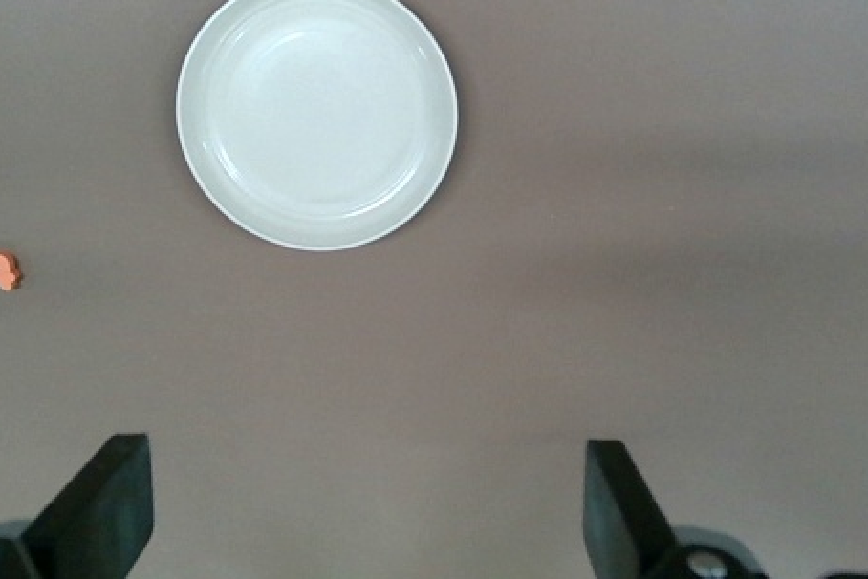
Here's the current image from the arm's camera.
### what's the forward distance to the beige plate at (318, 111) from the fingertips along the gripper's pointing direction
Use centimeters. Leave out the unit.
39.3

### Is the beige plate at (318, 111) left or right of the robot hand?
left

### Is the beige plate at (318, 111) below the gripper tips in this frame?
no

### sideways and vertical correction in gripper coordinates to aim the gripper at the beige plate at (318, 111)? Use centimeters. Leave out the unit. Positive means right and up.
(-6.3, 7.0)

